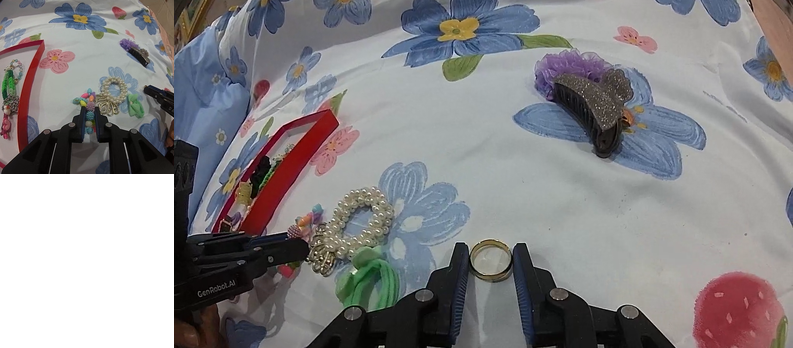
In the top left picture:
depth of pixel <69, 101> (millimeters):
130
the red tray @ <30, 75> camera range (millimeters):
122
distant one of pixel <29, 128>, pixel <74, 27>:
pixel <74, 27>
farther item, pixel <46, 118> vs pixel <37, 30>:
pixel <37, 30>
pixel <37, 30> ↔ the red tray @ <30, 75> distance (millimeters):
218
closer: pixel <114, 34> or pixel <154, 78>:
pixel <154, 78>
